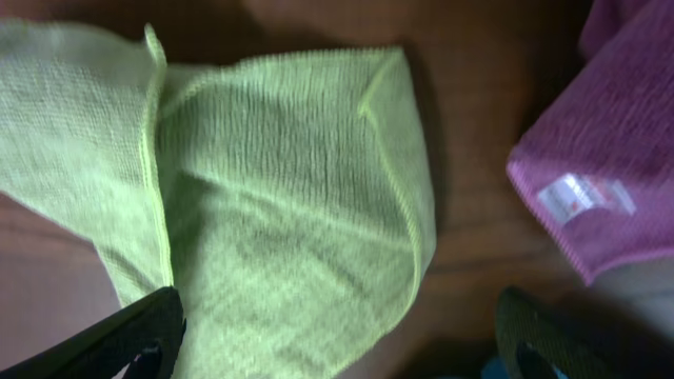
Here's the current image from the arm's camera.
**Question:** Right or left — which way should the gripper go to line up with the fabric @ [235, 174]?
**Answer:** left

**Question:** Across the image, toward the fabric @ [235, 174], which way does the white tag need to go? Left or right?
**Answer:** left

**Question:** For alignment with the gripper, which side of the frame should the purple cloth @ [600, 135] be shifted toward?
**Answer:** left

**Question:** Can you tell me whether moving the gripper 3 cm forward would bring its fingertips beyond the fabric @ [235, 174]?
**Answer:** no

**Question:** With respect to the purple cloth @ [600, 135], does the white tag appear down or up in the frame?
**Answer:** down

